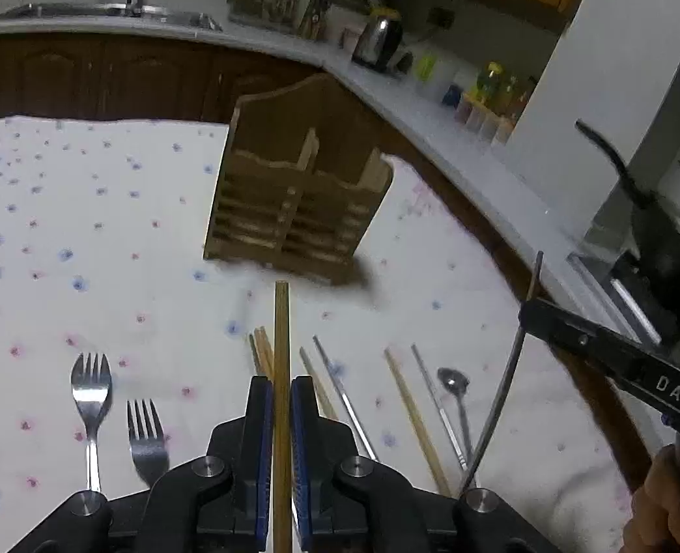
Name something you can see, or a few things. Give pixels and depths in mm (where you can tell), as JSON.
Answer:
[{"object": "pale yellow-tan wooden chopstick", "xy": [281, 356]}, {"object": "slatted utensil holder", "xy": [299, 206], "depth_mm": 356}, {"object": "cabinets", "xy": [49, 76], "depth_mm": 875}, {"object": "tabletop", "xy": [16, 245], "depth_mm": 286}, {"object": "forks", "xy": [91, 395], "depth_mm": 229}]

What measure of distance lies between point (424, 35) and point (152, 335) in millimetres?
1823

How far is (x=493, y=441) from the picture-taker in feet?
1.137

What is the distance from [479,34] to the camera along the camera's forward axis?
4.355ft

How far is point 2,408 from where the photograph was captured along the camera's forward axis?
0.620ft

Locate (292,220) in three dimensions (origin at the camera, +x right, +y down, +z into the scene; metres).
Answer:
(-0.043, -0.051, 0.366)

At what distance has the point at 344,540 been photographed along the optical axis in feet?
0.204

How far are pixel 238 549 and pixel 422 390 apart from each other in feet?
1.059

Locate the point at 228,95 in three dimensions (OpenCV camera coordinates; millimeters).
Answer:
(-354, -606, 1206)

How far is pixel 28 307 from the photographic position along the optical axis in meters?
0.252

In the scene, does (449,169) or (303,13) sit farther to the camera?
(303,13)

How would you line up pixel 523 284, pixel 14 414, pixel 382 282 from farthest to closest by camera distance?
pixel 523 284
pixel 382 282
pixel 14 414

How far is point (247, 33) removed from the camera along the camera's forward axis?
1.217m

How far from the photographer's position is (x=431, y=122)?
1.001 metres

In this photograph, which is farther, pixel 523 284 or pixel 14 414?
pixel 523 284

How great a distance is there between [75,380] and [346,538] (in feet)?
0.824

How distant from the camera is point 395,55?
5.184 ft

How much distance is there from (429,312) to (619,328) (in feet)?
1.227
